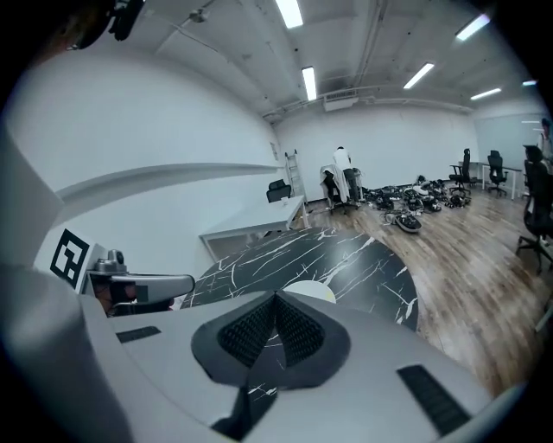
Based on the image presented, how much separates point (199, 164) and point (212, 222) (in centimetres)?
69.6

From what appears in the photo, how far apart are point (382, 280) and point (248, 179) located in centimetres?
244.8

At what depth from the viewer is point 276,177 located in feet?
11.96

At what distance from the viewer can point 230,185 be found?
1.87m

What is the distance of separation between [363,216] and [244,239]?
2.25 meters

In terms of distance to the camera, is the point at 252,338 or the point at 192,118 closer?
the point at 252,338

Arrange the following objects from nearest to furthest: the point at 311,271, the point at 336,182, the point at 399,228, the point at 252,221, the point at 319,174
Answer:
1. the point at 311,271
2. the point at 252,221
3. the point at 399,228
4. the point at 336,182
5. the point at 319,174

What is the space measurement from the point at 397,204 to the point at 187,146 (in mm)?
3735

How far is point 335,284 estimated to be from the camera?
0.33 metres

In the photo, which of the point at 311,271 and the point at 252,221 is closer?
the point at 311,271

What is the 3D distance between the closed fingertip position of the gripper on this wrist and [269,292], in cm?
0.7

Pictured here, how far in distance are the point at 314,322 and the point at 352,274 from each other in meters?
0.35

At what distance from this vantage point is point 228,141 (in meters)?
1.79

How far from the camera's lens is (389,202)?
93.71 inches

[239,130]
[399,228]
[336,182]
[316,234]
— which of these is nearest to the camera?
[316,234]

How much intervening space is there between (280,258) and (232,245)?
4.335 feet

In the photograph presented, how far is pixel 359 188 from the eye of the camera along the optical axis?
303.9 cm

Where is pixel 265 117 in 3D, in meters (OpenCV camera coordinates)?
(-0.367, -3.311, 3.374)

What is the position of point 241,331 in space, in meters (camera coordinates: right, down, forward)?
(-0.022, 0.065, 0.064)

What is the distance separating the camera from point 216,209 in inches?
61.60

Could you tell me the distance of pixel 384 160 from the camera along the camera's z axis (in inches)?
125.09

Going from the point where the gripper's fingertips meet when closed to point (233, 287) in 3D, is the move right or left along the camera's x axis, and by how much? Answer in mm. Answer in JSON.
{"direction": "left", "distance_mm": 150}

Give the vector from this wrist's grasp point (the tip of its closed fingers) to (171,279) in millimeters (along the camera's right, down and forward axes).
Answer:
(-116, 11, 14)

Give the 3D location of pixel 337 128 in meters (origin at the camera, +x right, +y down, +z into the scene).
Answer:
(1.906, -3.049, 3.401)

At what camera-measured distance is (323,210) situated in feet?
11.09

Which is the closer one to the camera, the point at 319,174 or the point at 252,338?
the point at 252,338

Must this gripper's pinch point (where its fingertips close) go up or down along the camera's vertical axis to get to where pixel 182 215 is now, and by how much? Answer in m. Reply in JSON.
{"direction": "up", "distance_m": 0.136}
